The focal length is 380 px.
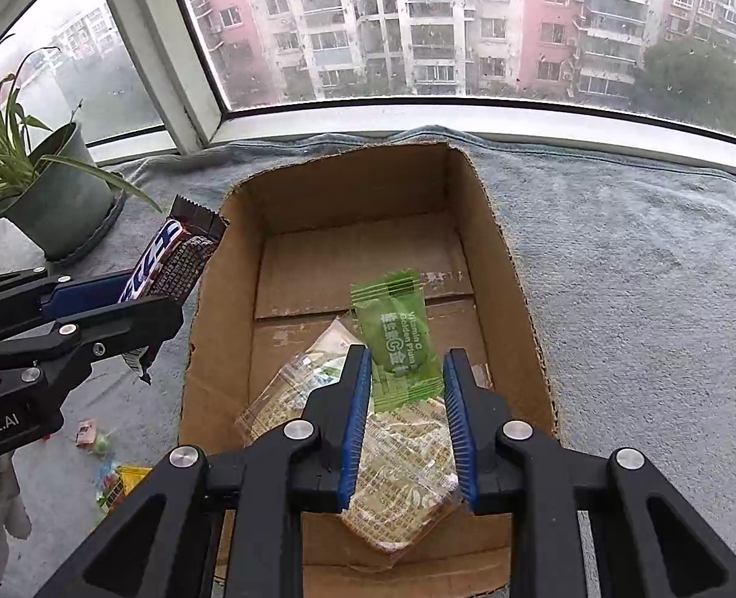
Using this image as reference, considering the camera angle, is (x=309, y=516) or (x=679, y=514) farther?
(x=309, y=516)

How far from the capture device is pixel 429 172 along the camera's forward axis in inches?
10.10

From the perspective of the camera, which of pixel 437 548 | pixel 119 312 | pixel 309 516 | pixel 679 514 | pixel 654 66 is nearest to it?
pixel 679 514

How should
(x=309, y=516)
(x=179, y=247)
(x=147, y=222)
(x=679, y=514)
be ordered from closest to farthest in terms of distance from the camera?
1. (x=679, y=514)
2. (x=179, y=247)
3. (x=309, y=516)
4. (x=147, y=222)

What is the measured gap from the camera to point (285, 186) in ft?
0.87

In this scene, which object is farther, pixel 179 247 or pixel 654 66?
pixel 654 66

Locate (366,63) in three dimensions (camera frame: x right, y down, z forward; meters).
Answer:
(-0.006, -0.229, 0.319)

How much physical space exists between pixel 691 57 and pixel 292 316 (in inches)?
17.06

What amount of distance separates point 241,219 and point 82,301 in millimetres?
148

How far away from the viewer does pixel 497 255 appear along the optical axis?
0.20 metres

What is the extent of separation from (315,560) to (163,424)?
0.14 m

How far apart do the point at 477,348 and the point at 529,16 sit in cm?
28.4

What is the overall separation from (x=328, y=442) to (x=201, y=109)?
1.357 ft

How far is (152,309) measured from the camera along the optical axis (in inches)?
5.00

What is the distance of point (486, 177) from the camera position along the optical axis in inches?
11.78

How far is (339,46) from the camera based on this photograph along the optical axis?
0.31 metres

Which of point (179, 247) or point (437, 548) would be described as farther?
point (437, 548)

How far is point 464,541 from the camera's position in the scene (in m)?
0.17

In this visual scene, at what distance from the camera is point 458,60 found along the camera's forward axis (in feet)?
0.97

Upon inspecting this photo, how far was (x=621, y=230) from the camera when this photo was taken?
0.813ft

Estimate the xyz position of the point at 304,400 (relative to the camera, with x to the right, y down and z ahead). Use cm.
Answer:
(-3.2, 5.1, 18.4)

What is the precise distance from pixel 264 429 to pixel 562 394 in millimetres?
169

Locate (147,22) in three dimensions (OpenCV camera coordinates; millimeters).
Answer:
(-230, -262, 251)
